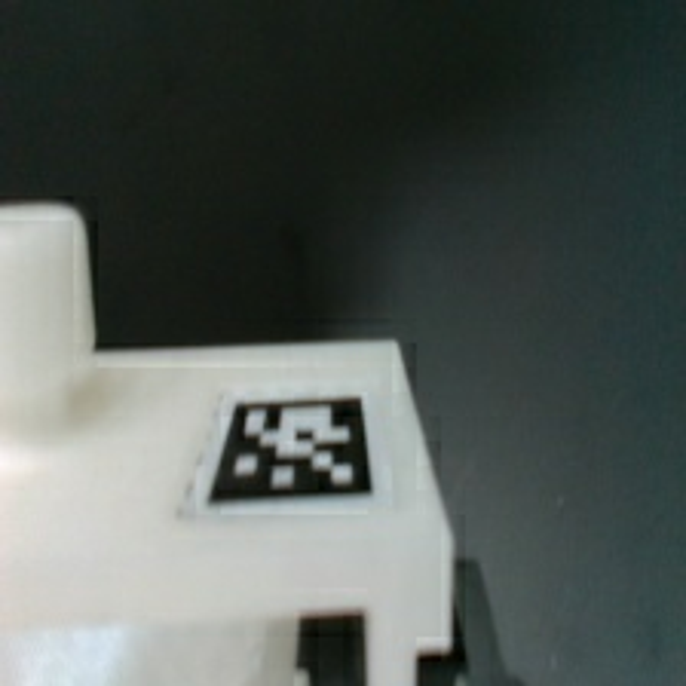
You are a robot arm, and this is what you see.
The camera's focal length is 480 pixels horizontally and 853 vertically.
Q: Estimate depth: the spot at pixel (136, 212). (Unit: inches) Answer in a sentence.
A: The estimated depth of the spot at pixel (136, 212) from the camera is 4.1 in.
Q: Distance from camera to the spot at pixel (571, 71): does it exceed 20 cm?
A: no
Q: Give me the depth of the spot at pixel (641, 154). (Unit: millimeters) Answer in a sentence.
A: From the lens, the spot at pixel (641, 154) is about 120 mm away.
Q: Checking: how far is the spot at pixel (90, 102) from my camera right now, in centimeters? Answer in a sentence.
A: The spot at pixel (90, 102) appears at a camera distance of 10.0 cm.
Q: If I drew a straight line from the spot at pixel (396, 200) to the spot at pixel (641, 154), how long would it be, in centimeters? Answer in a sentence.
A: The vector from the spot at pixel (396, 200) to the spot at pixel (641, 154) has a length of 6.2 cm.
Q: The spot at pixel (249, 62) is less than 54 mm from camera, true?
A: no
